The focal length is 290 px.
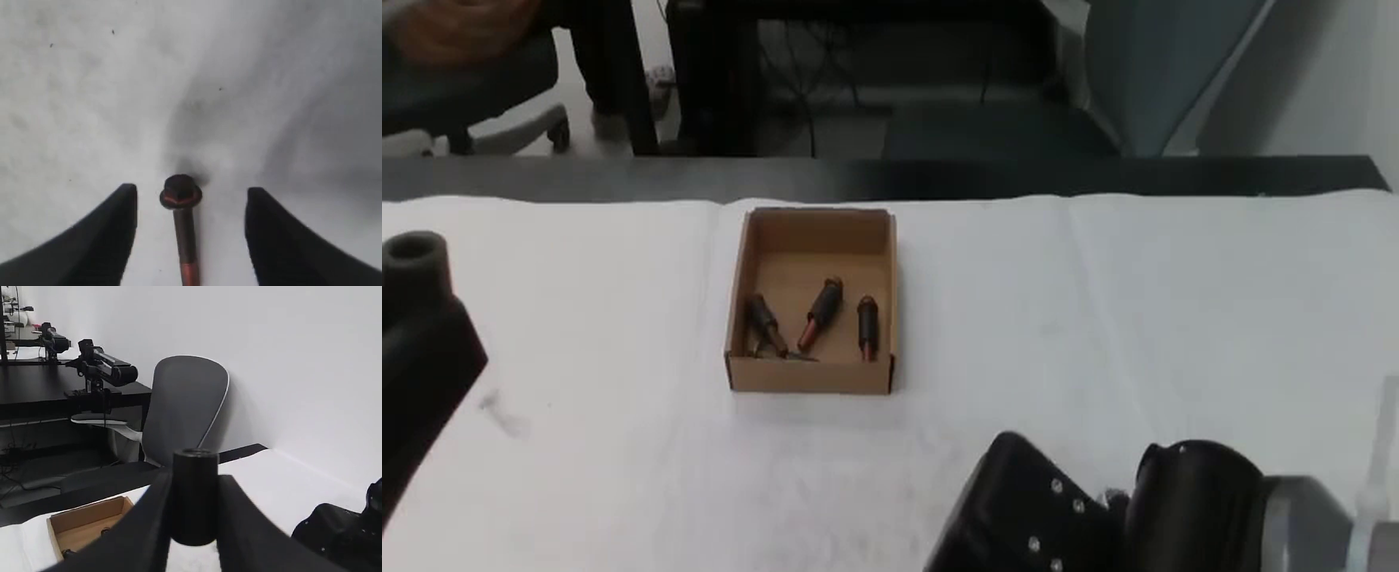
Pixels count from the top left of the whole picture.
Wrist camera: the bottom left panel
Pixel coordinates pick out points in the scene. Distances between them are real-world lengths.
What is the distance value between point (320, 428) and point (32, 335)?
285.0 centimetres

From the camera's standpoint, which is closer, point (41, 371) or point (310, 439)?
point (310, 439)

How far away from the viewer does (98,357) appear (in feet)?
4.410

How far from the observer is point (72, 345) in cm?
230.8

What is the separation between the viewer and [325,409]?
0.881 metres

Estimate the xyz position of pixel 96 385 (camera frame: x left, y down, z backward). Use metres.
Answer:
(0.451, -0.146, -1.413)

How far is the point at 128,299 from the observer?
1618 mm

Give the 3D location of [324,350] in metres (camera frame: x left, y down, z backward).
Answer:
(-0.381, -0.189, -0.852)

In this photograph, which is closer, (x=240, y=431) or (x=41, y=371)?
(x=240, y=431)

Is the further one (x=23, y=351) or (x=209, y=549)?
(x=23, y=351)

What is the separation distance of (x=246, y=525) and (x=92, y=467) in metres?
2.212

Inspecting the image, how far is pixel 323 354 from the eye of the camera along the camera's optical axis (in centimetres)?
85.6

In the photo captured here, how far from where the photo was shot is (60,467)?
6.896 feet

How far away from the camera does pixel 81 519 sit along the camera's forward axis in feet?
1.908

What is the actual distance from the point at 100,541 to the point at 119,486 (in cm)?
69.7

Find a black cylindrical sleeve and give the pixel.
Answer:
[195, 503]

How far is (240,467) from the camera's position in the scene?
896 millimetres

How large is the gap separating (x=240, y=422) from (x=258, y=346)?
30.1 centimetres
